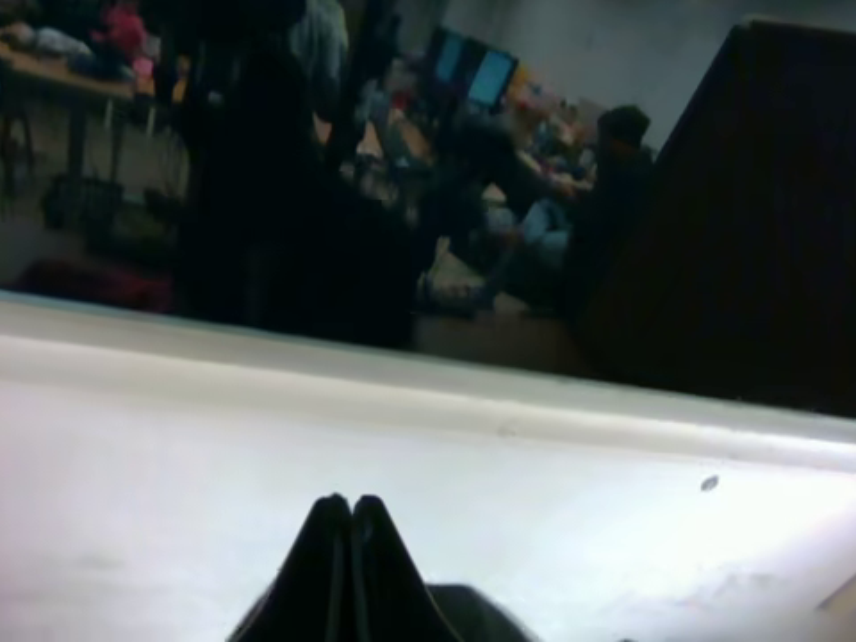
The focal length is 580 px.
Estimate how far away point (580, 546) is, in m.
0.563
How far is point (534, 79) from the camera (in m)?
0.368
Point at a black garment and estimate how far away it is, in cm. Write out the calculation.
Pixel: (609, 214)
Endpoints: (562, 313), (639, 152)
Size in the image = √((639 − 562)² + (313 − 152)²) = 178 px
Physical size ≈ 13.1 cm
Distance from the camera = focal length × physical size / size in the image = 580 × 13.1 / 178 = 42.7 cm
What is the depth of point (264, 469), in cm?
43.6
